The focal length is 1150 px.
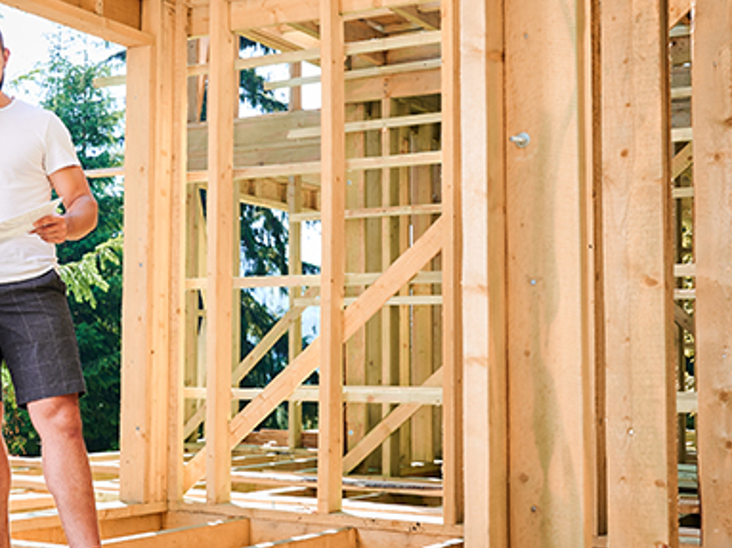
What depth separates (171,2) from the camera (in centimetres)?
602

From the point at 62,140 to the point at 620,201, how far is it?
1.55 metres

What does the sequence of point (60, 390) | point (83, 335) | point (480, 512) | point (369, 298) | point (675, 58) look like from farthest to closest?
point (83, 335)
point (675, 58)
point (369, 298)
point (60, 390)
point (480, 512)

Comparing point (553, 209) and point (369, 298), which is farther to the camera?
point (369, 298)

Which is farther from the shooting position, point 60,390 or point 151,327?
point 151,327

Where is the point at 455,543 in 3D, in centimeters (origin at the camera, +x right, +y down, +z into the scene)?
(36, 112, 488)

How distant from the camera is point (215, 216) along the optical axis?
570 centimetres

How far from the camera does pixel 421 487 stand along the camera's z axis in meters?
6.41

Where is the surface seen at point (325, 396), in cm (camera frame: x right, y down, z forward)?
(-19, 57, 540)

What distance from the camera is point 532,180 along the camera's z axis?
2319mm

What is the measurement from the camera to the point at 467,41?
7.62 ft

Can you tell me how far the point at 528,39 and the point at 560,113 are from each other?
0.54ft

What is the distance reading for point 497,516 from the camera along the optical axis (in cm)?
227

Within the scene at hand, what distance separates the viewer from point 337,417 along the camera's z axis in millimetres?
5445

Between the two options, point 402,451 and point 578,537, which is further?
point 402,451

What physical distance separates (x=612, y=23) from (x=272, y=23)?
2951mm

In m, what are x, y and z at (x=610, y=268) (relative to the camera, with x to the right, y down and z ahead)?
(0.63, -0.01, 3.25)

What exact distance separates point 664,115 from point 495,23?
1.11 m

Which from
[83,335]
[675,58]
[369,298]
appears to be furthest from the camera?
[83,335]

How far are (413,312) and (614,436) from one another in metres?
5.59

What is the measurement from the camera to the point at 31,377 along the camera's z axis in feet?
9.88

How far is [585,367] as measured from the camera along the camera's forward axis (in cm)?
226

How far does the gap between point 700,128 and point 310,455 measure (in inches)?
231
